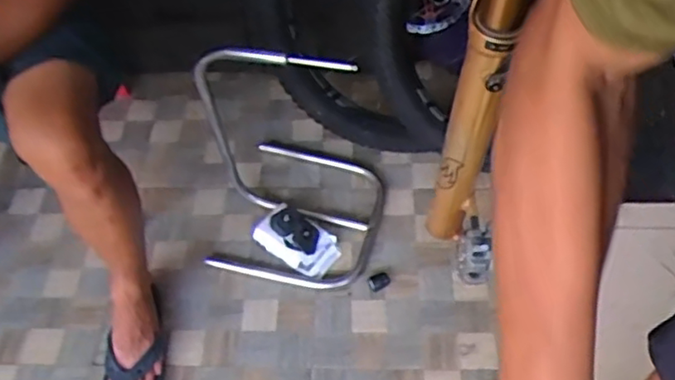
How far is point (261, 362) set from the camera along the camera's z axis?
113.4cm

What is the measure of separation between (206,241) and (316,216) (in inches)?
8.95

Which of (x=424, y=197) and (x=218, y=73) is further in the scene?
(x=218, y=73)

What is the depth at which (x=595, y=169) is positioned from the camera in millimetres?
355

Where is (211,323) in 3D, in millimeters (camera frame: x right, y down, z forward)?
(-235, 250, 1209)

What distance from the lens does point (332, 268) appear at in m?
1.259

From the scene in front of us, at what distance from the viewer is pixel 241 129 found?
1.435 metres

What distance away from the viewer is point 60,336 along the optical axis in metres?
1.191

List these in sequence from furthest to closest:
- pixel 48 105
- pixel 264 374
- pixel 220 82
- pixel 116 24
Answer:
pixel 220 82, pixel 116 24, pixel 264 374, pixel 48 105

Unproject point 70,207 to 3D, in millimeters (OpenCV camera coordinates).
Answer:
(-364, 23, 881)

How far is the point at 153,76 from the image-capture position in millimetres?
1493

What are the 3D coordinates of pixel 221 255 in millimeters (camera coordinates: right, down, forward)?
(-233, 131, 1304)

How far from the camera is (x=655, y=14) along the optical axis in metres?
0.276

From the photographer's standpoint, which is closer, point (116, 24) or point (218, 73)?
point (116, 24)

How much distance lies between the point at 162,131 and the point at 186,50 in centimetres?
20.3

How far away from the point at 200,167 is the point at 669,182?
1061 mm

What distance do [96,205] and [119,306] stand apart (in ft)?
0.927

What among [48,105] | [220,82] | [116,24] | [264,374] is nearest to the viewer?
[48,105]

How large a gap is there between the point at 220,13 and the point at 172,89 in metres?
0.309

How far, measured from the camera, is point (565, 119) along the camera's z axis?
347 mm

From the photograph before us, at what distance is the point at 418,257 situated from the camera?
1.259m

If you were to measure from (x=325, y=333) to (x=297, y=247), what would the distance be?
0.565ft

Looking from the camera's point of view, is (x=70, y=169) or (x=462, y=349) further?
(x=462, y=349)
